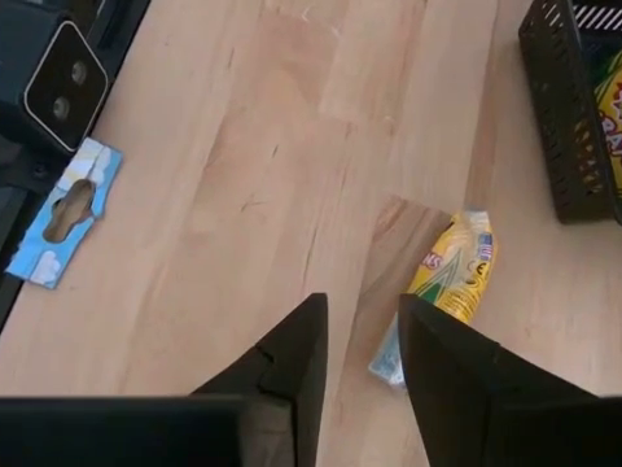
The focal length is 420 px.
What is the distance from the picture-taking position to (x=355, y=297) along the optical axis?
8.34 inches

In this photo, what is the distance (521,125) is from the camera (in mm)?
251

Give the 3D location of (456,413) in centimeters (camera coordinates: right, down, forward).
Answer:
(2.5, 3.1, 7.1)

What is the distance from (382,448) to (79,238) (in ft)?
0.563

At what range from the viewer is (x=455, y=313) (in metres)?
0.186

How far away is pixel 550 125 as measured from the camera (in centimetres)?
23.7

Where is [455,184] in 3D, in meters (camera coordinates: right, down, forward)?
(0.082, -0.027, 0.235)

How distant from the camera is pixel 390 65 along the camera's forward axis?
0.247 m

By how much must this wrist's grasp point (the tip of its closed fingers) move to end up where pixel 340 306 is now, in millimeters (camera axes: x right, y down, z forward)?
(-1, 17, 101)

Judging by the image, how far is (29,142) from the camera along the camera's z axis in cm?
18.4

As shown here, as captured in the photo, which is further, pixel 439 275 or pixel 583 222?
pixel 583 222

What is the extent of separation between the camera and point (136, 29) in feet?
0.749

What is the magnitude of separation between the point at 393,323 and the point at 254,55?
0.162 meters

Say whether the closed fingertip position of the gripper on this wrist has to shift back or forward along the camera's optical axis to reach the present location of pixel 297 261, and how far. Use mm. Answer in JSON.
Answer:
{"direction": "forward", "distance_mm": 103}

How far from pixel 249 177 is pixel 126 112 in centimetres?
7.0

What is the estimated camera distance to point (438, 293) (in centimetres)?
19.2

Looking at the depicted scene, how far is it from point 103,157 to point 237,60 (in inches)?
3.49

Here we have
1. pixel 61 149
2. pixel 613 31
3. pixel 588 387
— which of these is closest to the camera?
pixel 61 149

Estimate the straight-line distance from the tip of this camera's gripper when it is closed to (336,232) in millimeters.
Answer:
112

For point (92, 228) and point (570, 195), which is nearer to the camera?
point (92, 228)

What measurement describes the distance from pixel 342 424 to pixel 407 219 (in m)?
0.108

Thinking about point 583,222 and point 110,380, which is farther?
point 583,222

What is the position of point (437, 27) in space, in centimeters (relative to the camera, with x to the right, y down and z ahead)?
(7.9, -12.8, 25.9)

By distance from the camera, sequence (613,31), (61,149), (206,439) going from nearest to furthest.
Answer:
(206,439) → (61,149) → (613,31)

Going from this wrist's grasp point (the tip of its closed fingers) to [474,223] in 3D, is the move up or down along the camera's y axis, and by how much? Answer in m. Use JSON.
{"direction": "up", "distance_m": 0.024}

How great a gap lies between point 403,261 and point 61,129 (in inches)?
6.68

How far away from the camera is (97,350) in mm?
190
